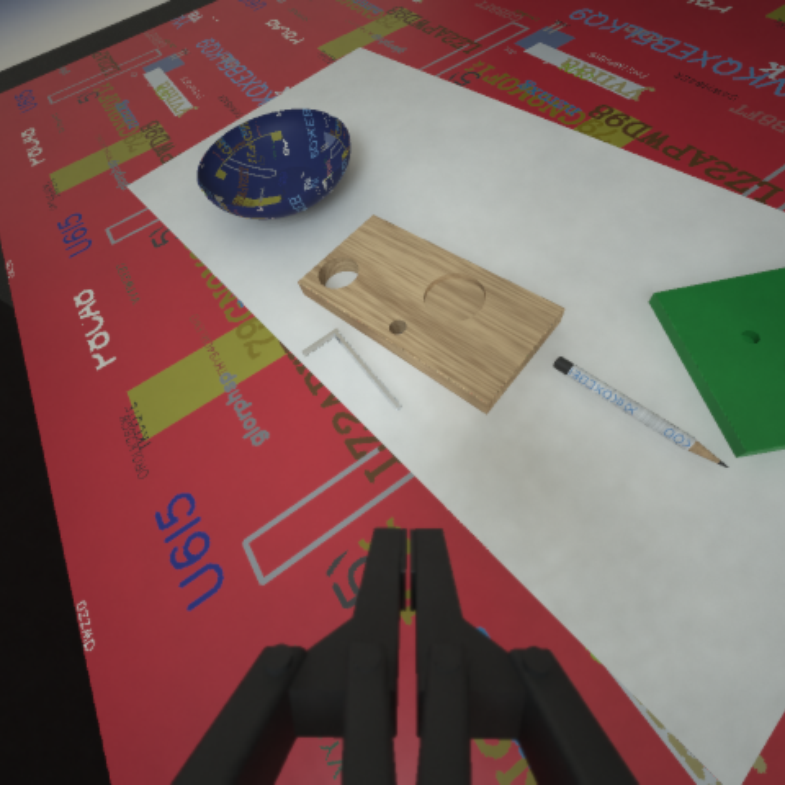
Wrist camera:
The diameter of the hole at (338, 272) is 32 mm.
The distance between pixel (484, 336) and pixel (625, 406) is 94 mm.
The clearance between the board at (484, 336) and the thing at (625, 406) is 15 mm.
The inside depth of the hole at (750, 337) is 5 mm.
